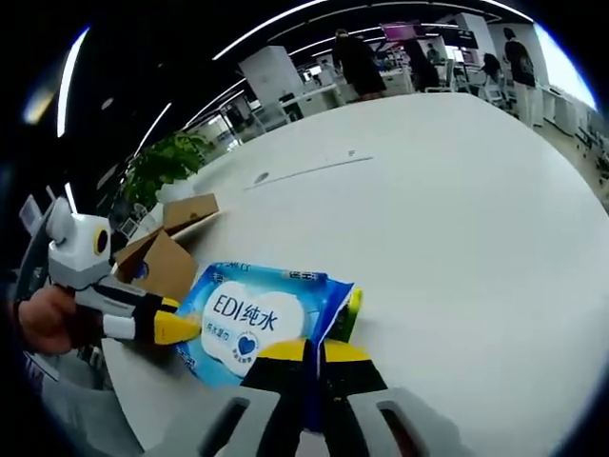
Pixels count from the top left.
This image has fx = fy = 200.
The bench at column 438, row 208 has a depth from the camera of 7 in.
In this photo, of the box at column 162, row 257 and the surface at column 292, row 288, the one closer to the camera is the surface at column 292, row 288.
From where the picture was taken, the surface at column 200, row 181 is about 34 in away.
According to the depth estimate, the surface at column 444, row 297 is 5 in from the camera.
